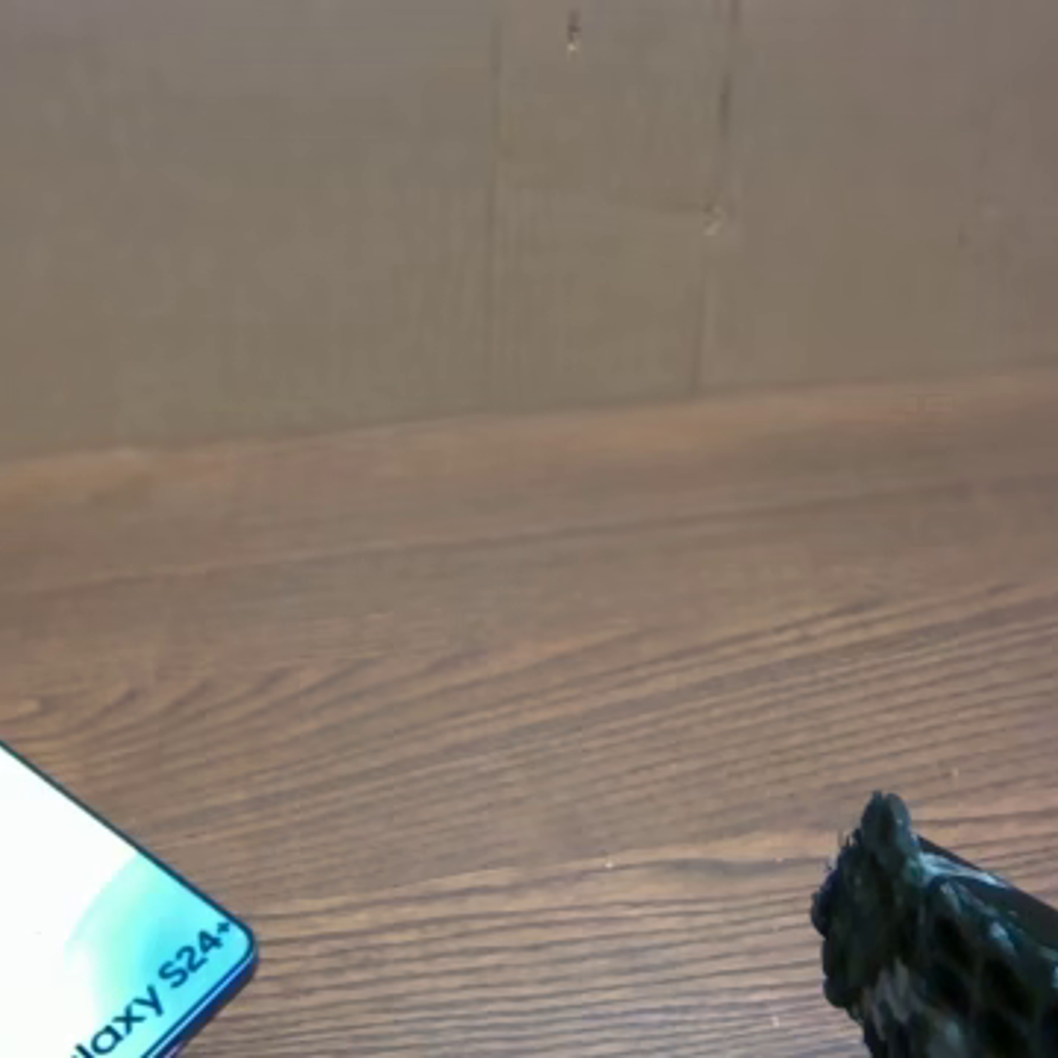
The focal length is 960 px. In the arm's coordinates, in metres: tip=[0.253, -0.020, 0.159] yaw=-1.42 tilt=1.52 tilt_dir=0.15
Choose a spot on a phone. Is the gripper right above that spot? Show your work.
Phone: pixel (89, 959)
Where the gripper would land: below the image
Error right in the image ≈ -0.090 m
Error up in the image ≈ 0.110 m
Image right, in the arm's axes = (cos(yaw), sin(yaw)) = (cos(-1.42), sin(-1.42)) = (0.150, -0.989)
Image up, in the arm's axes = (-sin(yaw), cos(yaw)) = (0.989, 0.150)
Move = error right * image right + error up * image up = -0.090 * (0.150, -0.989) + 0.110 * (0.989, 0.150) = (0.095, 0.106) m
New position = tip + move = (0.253, -0.020) + (0.095, 0.106) = (0.348, 0.086) m
Distance to move = sqrt(0.095^2 + 0.106^2) = 0.142 m
Lined up (within 0.02 m)? 0.142 >= 0.02, so no
